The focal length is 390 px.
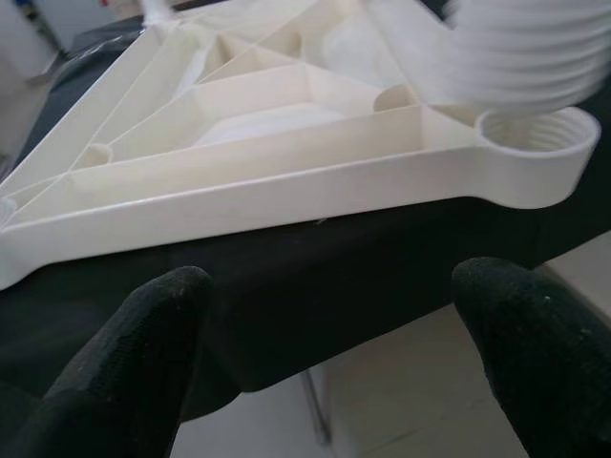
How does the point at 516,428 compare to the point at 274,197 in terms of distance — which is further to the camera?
the point at 274,197

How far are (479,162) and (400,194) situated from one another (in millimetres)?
36

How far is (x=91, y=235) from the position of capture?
0.638 ft

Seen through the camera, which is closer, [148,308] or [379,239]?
[148,308]

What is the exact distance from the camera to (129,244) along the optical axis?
0.654ft

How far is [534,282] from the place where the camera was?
0.077 m

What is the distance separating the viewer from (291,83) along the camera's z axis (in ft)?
0.960

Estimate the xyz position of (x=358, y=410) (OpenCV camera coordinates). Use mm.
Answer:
(100, 394, 834)

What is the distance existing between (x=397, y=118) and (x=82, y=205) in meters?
0.181

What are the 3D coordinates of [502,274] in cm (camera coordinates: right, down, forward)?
(4.1, 1.0, 8.4)

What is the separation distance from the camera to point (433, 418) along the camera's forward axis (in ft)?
2.650

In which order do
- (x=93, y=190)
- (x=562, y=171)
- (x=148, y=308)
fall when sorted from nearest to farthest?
1. (x=148, y=308)
2. (x=562, y=171)
3. (x=93, y=190)

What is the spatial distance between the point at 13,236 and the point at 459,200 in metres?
0.215

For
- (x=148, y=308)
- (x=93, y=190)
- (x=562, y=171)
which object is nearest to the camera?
(x=148, y=308)

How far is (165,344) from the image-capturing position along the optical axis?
0.072 meters

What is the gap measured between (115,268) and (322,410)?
2.492 feet

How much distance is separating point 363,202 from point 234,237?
0.218 ft

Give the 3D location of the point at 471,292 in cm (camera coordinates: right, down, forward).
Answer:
(3.7, 1.5, 9.0)

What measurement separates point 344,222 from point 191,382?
0.121m

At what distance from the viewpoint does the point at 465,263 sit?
10.2cm

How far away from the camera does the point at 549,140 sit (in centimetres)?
16.1

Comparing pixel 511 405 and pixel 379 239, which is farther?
pixel 379 239

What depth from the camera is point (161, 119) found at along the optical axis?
0.276 meters
